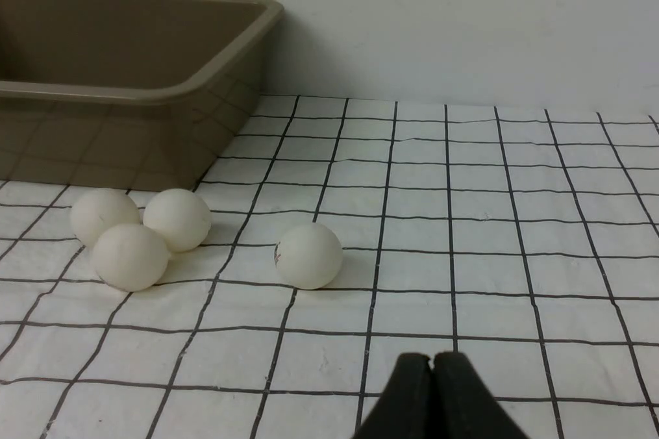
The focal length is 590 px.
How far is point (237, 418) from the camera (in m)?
0.283
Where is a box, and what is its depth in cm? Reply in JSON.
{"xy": [128, 91], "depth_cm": 36.8}
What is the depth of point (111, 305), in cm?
34.4
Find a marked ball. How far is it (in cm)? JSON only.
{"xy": [308, 256], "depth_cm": 33.9}
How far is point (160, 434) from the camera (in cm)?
27.4
